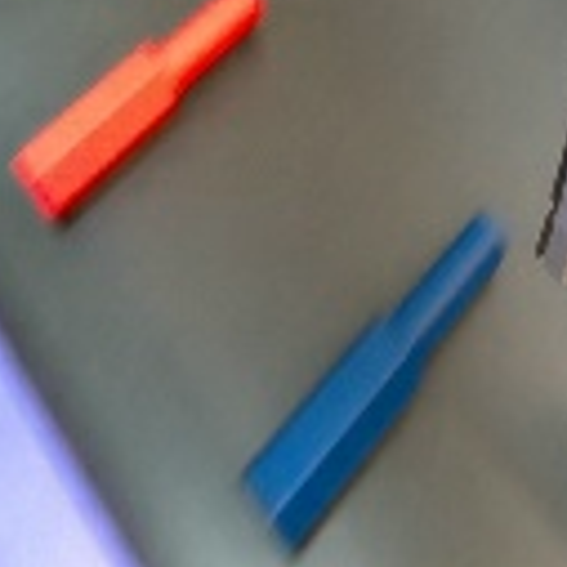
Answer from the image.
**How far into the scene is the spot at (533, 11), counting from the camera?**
27.8 centimeters

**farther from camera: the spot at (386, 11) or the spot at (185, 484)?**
The spot at (386, 11)

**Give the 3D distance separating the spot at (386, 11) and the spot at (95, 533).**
19.5 centimeters

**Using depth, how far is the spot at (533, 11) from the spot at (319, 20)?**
9.0 centimeters

